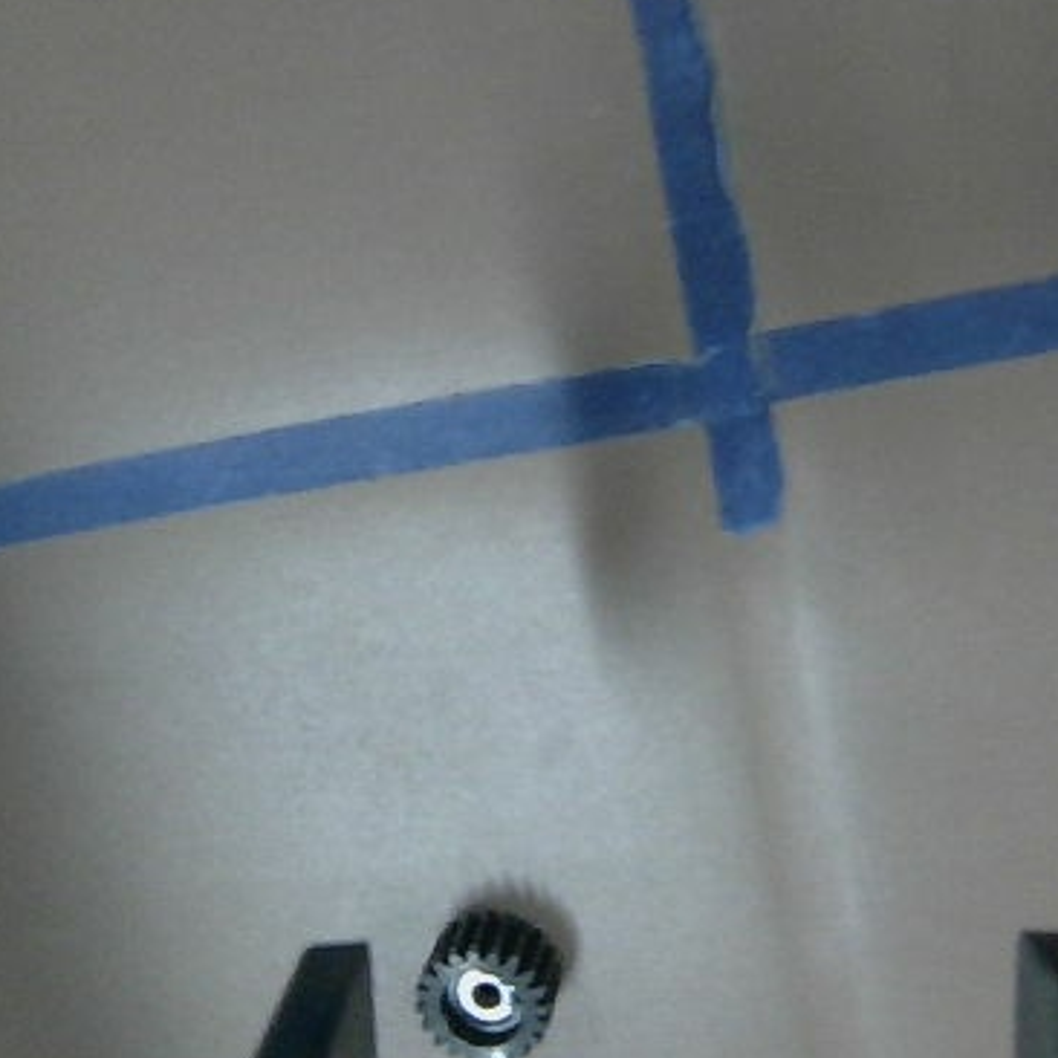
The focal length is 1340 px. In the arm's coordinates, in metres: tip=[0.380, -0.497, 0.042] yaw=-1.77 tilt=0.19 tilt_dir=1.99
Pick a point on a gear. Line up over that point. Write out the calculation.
Gear: pixel (489, 972)
Going straight down, the gripper lands at: (719, 828)
Offset right in the picture ≈ -0.036 m
Offset up in the picture ≈ -0.025 m
Picture right, in the arm's axes = (cos(yaw), sin(yaw)) = (cos(-1.77), sin(-1.77)) = (-0.198, -0.980)
Picture up, in the arm's axes = (-sin(yaw), cos(yaw)) = (0.980, -0.198)
Move = offset right × picture right + offset up × picture up = -0.036 × (-0.198, -0.980) + (-0.025) × (0.980, -0.198) = (-0.017, 0.040) m
Target = tip + move = (0.380, -0.497) + (-0.017, 0.040) = (0.363, -0.457) m
Length of the move = √((-0.017)² + 0.040²) = 0.043 m
Already lined up (within 0.02 m)? 0.043 ≥ 0.02, so no
